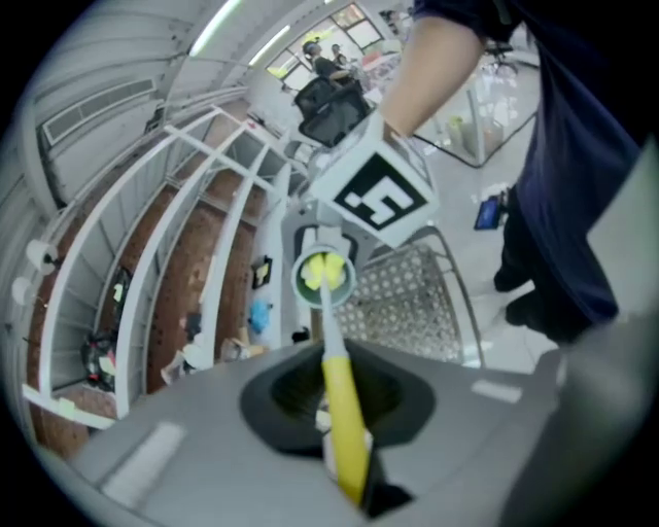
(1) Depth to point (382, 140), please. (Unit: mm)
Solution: Looks like 68 millimetres.
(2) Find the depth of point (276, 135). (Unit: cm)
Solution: Close to 289.0 centimetres.
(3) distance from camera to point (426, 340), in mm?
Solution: Its depth is about 383 millimetres.
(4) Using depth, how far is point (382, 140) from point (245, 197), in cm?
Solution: My estimate is 145.9 centimetres.
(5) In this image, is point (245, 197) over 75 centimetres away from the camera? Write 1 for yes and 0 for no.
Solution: 1
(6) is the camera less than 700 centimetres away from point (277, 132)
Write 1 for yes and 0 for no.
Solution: 1
